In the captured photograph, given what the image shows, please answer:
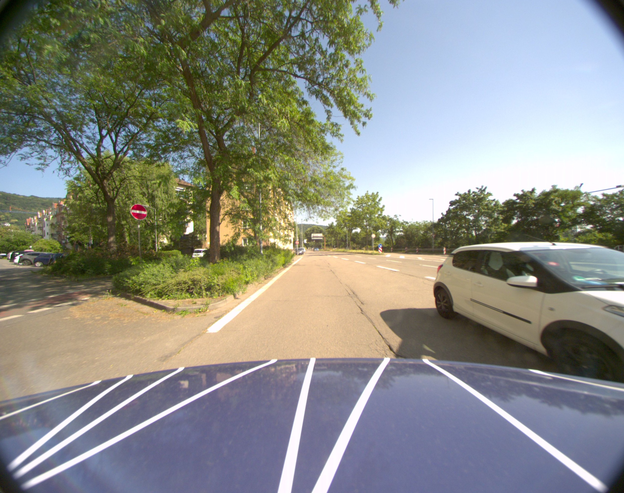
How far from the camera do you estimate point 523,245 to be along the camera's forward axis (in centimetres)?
2586

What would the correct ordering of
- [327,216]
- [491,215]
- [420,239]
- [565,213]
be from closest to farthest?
[327,216], [565,213], [491,215], [420,239]

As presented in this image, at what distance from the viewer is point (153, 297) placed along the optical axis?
19.6 feet

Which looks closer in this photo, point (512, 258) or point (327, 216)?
point (512, 258)

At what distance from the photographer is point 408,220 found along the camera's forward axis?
5993 cm

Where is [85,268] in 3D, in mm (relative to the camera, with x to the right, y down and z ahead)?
(-10812, 906, 10423)

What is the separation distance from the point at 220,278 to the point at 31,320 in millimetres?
4343

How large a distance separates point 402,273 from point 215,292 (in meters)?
9.85

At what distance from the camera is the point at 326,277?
1170 cm

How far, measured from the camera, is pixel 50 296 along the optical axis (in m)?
7.91

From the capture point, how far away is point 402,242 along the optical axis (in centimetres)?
5891

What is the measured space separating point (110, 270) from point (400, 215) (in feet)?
197

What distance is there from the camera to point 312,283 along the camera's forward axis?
9.84 metres

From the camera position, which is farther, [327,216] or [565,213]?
[565,213]

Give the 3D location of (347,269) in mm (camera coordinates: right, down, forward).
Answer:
(2396, 1434, 15236)

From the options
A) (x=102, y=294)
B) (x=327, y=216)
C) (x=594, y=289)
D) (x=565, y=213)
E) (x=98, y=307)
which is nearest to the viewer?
(x=594, y=289)

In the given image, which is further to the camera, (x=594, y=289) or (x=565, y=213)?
(x=565, y=213)

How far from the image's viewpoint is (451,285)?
13.3 ft

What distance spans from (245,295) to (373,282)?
18.6ft

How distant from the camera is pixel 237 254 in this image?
450 inches

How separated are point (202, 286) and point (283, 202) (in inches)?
224

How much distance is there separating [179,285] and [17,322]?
3590mm

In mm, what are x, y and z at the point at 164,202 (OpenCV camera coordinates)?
(-22177, -6857, 32666)
